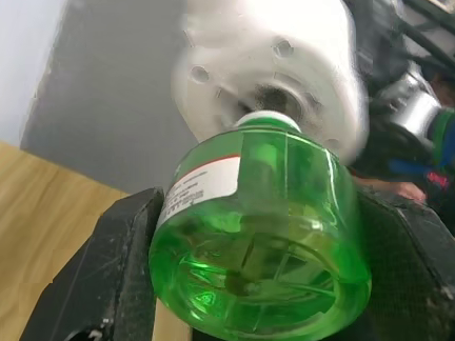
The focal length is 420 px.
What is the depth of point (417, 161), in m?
0.295
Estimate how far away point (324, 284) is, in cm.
8.1
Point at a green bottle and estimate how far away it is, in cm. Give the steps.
Location: (257, 262)
Edges: (151, 248), (357, 214)
Apparent size = √((357 - 151)² + (248 - 214)²) = 209 px
Actual size ≈ 4.1 cm
Depth = focal length · actual size / apparent size = 420 · 4.1 / 209 = 8.2 cm
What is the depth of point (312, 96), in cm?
12.2
